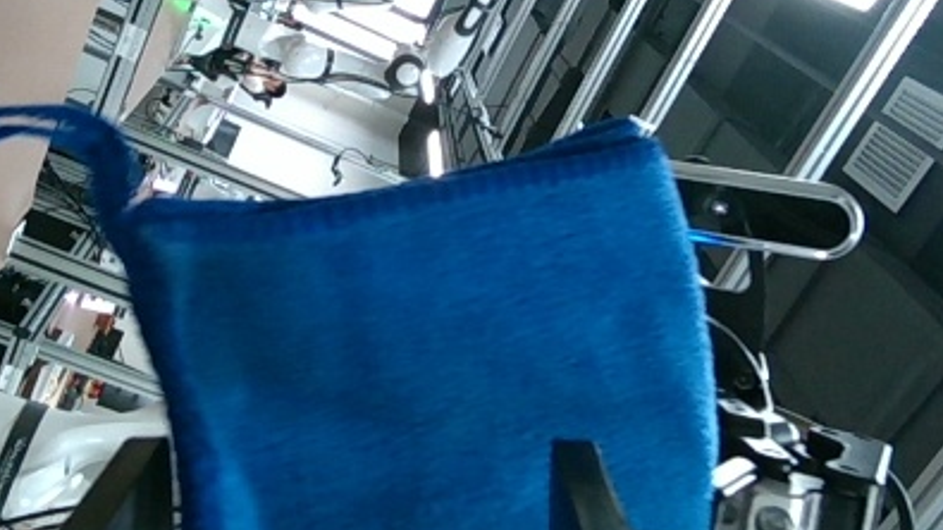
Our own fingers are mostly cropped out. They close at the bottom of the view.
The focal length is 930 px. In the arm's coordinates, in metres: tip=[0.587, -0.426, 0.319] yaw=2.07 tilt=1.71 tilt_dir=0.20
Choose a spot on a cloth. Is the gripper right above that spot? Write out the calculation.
Cloth: pixel (435, 397)
Going straight down, the gripper lands at: (360, 515)
Offset right in the image ≈ 0.023 m
Offset up in the image ≈ -0.010 m, after correcting for the viewing angle (in raw pixels, the point is above the landing spot)
Image right, in the arm's axes = (cos(yaw), sin(yaw)) = (cos(2.07), sin(2.07)) = (-0.479, 0.878)
Image up, in the arm's axes = (-sin(yaw), cos(yaw)) = (-0.878, -0.479)
Move = offset right × image right + offset up × image up = 0.023 × (-0.479, 0.878) + (-0.010) × (-0.878, -0.479) = (-0.002, 0.025) m
Goal = tip + move = (0.587, -0.426) + (-0.002, 0.025) = (0.585, -0.401) m
Length of the move = √((-0.002)² + 0.025²) = 0.025 m
Lined up (within 0.02 m)? 0.025 ≥ 0.02, so no
